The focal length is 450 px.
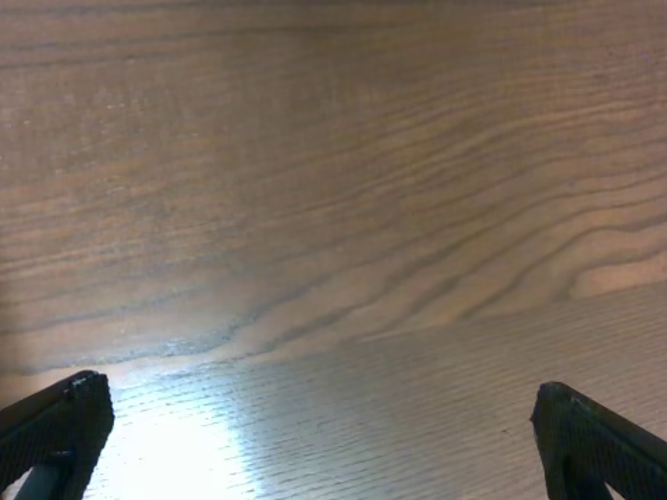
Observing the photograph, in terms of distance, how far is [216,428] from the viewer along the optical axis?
0.278 meters

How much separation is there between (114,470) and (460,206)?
10.66 inches

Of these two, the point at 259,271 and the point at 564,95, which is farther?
the point at 564,95

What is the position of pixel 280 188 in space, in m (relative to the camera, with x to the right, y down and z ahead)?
(-0.033, -0.037, 0.273)

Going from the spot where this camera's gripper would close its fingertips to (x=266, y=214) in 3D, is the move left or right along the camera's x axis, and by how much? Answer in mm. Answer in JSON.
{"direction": "left", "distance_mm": 38}

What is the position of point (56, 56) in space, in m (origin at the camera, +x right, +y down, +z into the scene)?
(-0.157, -0.110, 0.248)

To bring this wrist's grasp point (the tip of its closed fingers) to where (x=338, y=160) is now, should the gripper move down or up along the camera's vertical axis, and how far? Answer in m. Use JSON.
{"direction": "up", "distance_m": 0.089}

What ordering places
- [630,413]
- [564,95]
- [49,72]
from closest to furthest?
[49,72]
[564,95]
[630,413]

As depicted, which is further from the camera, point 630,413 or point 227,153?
point 630,413

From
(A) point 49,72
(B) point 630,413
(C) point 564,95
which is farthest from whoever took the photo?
(B) point 630,413

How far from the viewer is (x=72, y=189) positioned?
0.837ft

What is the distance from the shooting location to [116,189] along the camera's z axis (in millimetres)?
259

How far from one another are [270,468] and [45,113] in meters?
0.253

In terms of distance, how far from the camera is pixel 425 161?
285 millimetres

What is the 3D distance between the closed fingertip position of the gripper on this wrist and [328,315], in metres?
0.188

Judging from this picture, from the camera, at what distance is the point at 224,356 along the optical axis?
27.5 centimetres

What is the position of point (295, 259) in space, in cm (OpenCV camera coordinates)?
(-2.4, 0.6, 27.7)

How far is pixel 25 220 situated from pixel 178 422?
15.0cm

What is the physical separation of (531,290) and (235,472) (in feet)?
0.737

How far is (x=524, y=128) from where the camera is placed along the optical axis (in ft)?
0.960

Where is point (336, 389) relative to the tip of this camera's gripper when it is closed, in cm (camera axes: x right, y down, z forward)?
(0.5, 5.4, 19.3)

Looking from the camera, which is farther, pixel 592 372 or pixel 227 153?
pixel 592 372

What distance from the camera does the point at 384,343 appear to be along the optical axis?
0.290 meters

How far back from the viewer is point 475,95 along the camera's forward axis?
0.939 feet

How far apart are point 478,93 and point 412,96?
0.044m

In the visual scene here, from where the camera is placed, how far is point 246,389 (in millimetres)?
279
